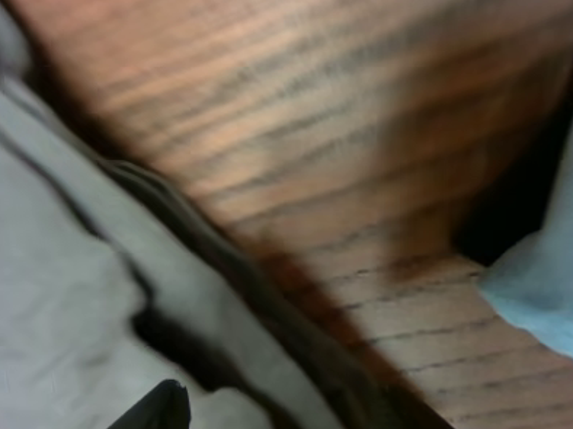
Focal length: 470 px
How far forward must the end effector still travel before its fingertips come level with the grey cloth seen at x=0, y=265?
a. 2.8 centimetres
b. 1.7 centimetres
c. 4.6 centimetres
c
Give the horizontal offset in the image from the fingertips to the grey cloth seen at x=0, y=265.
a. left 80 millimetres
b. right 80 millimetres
a
